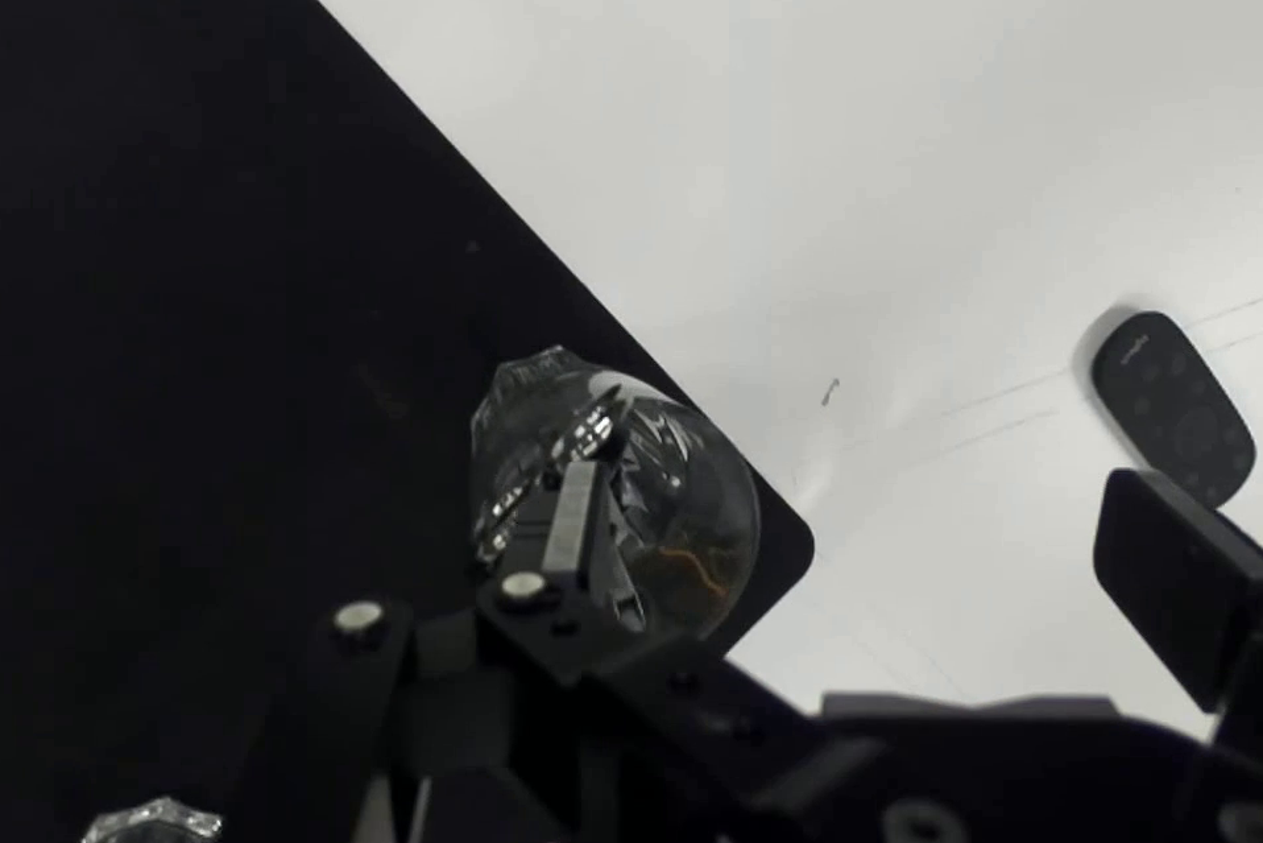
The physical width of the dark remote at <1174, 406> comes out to 5.8 centimeters.
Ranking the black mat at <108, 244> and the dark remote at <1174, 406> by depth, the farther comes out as the dark remote.
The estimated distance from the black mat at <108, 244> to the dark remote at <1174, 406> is 46.0 centimeters.
